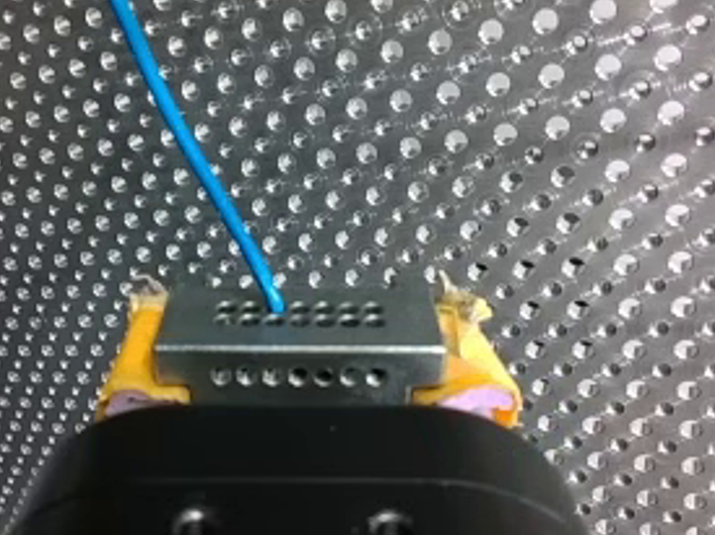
sensor-to-pixel (170, 216) distance	39.7 centimeters
pixel (679, 468) or pixel (682, 128) farther away	pixel (679, 468)
camera depth of pixel (11, 42)	38.5 centimeters
Euclidean distance pixel (542, 138) to pixel (508, 318)	8.3 centimeters
dist pixel (170, 216) to pixel (685, 128)	23.8 centimeters
pixel (11, 42) distance from pixel (682, 128)	31.0 centimeters
distance camera to pixel (542, 138)	31.7 centimeters
closest between pixel (508, 318) and pixel (685, 128)	pixel (685, 128)
